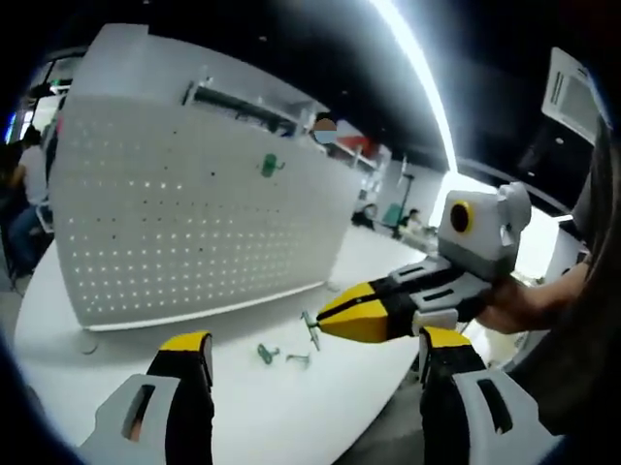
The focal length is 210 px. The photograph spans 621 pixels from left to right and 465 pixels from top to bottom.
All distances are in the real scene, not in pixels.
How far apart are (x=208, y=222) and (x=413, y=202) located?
5225 mm

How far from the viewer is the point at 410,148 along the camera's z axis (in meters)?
4.153

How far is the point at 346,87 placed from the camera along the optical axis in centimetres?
272.9

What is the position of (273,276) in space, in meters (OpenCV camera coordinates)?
(-0.096, 0.095, 0.482)

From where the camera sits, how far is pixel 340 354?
38.0 cm

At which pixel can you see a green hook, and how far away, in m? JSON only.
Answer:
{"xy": [266, 354], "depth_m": 0.312}

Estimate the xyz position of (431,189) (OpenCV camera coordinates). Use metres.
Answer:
(2.974, -1.198, 4.493)

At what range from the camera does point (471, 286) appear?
0.117 metres

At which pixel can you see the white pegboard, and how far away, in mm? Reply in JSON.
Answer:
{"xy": [194, 208], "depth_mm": 283}

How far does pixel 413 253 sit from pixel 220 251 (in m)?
1.659

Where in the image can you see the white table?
(58, 320)

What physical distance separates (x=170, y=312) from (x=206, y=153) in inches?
11.55

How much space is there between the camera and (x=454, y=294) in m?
0.116

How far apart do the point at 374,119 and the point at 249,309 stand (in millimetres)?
4275

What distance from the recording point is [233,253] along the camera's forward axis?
1.222 ft

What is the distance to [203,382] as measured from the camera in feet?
0.201

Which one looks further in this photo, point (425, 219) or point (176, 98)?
point (425, 219)

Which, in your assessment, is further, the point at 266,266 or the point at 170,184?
the point at 266,266

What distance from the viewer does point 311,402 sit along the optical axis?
25.0cm

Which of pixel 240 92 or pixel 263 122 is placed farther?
pixel 263 122
